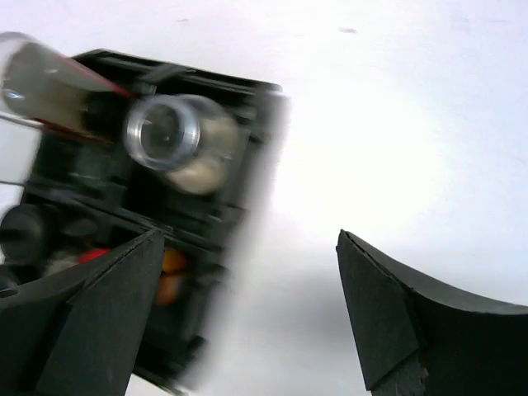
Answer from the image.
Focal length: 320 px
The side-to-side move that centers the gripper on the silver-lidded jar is seven centimetres left.
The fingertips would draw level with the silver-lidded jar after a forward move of fourteen centimetres.
